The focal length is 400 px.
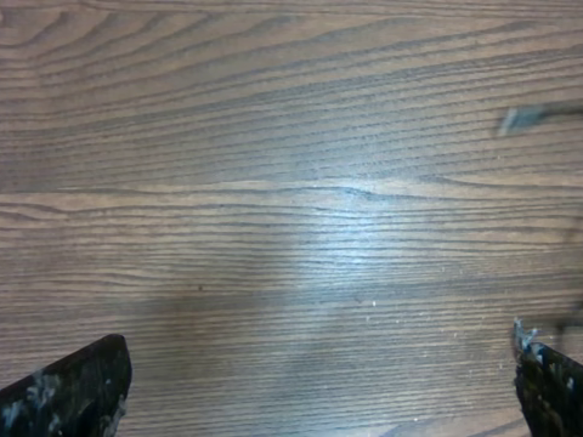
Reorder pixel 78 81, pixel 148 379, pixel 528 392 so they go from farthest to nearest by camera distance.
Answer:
pixel 78 81
pixel 148 379
pixel 528 392

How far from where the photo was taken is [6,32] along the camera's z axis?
0.274 m

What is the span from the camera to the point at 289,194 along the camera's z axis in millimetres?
265

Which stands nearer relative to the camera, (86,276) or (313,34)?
(86,276)

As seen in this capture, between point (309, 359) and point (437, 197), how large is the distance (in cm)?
14.0

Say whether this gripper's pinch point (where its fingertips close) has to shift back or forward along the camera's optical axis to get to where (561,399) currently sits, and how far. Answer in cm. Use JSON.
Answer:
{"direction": "back", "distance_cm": 2.2}

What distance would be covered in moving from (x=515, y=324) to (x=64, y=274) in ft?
0.972

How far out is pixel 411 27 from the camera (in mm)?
280

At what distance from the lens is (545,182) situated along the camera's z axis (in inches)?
10.60

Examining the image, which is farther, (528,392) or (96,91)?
(96,91)

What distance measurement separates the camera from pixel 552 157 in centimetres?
27.2

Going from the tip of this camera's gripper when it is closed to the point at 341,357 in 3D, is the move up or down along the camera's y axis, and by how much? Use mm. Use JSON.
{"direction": "down", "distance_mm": 56}

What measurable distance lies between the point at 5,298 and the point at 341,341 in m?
0.208

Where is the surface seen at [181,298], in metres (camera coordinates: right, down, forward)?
(-0.068, 0.050, 0.256)

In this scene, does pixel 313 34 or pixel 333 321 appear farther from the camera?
pixel 313 34

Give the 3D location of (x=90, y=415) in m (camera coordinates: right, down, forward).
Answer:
(-0.041, 0.041, 0.085)

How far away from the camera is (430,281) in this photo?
0.853 feet

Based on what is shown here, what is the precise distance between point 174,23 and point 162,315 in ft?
0.638

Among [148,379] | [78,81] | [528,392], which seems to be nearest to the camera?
[528,392]

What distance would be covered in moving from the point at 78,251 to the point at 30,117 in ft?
0.304

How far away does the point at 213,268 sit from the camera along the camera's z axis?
0.259m

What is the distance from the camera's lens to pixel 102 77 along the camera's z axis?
0.892 feet

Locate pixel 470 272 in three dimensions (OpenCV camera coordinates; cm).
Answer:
(12.4, 3.7, 26.1)

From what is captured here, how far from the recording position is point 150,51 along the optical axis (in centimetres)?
27.4

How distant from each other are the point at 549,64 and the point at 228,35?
0.782 ft

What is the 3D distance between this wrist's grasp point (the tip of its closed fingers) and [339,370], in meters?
0.172

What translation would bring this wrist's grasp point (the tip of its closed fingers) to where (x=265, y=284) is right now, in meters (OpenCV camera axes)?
(-0.025, 0.009, 0.163)
